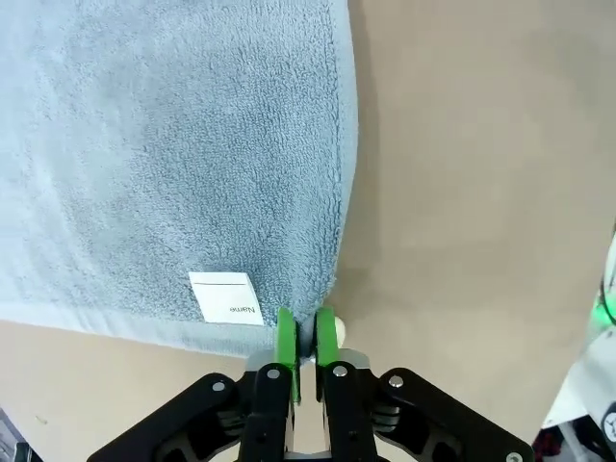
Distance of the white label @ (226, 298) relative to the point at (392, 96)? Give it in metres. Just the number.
0.129
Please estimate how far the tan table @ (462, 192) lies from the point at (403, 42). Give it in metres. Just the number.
0.073
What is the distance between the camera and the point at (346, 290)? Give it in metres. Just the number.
0.174
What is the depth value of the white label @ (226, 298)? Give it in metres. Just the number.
0.180
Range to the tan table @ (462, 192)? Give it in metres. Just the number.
0.151
